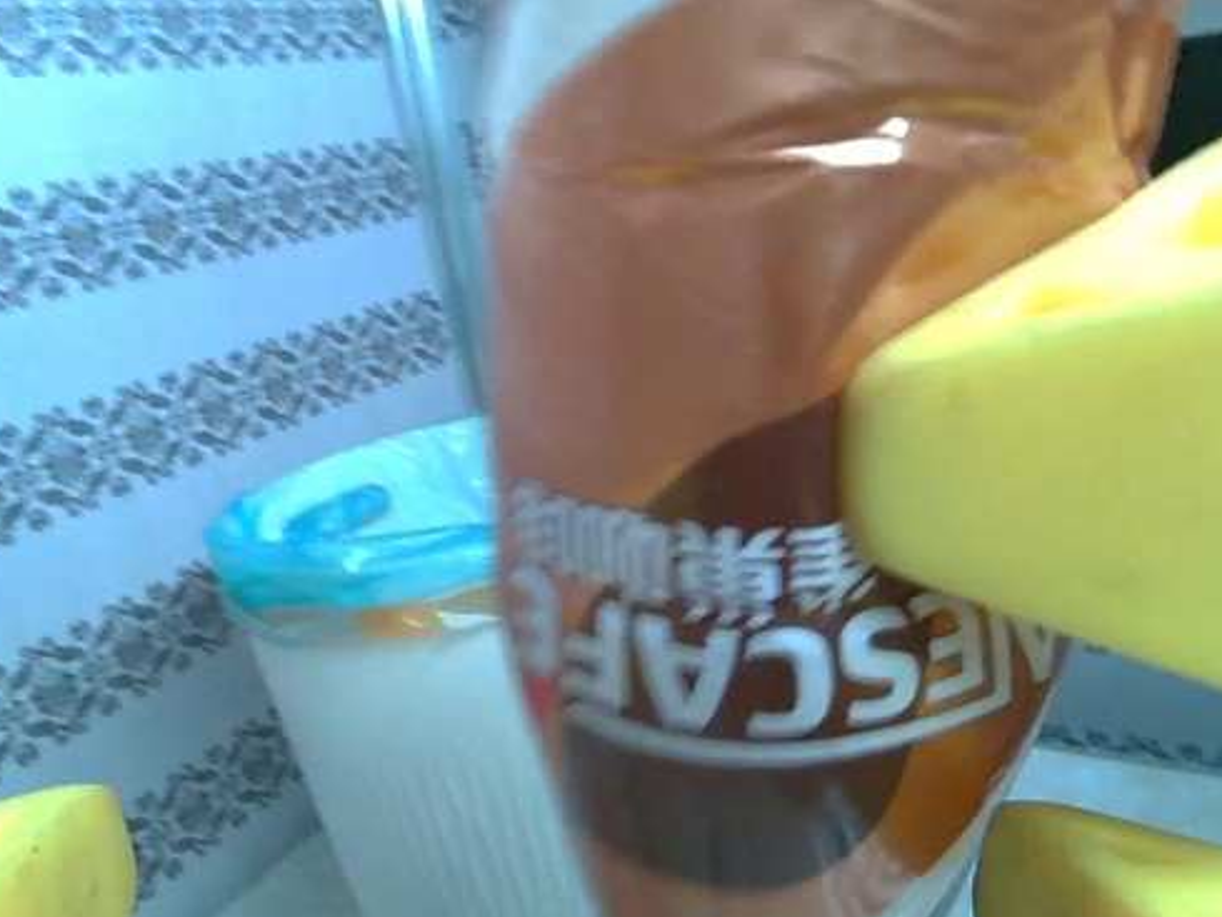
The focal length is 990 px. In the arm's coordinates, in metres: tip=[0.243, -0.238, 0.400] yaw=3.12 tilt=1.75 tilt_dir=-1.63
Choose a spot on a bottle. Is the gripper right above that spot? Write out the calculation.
Bottle: at (763, 503)
Spot straight below the gripper: (554, 844)
Gap right in the image ~ 0.021 m
Gap up in the image ~ -0.013 m (measured in the arm's xy plane; from this camera angle, the point appears above the landing spot)
Image right, in the arm's axes = (cos(yaw), sin(yaw)) = (cos(3.12), sin(3.12)) = (-1.000, 0.022)
Image up, in the arm's axes = (-sin(yaw), cos(yaw)) = (-0.022, -1.000)
Move = gap right * image right + gap up * image up = 0.021 * (-1.000, 0.022) + (-0.013) * (-0.022, -1.000) = (-0.021, 0.013) m
New position = tip + move = (0.243, -0.238) + (-0.021, 0.013) = (0.222, -0.225) m
Length of the move = sqrt((-0.021)**2 + 0.013**2) = 0.025 m
Lined up (within 0.02 m)? 0.025 >= 0.02, so no
